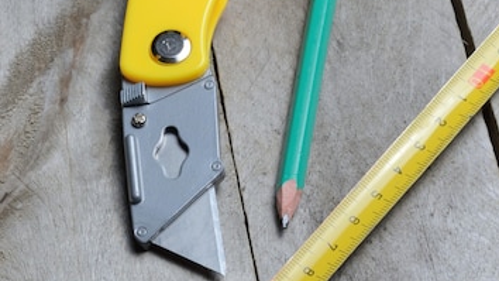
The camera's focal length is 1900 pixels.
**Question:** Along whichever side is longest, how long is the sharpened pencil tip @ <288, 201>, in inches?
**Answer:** roughly 0.6 inches

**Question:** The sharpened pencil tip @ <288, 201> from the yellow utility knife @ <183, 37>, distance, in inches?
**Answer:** roughly 2.7 inches

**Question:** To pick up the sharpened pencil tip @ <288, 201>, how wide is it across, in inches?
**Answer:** roughly 0.3 inches

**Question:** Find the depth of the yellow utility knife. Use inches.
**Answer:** roughly 24.7 inches

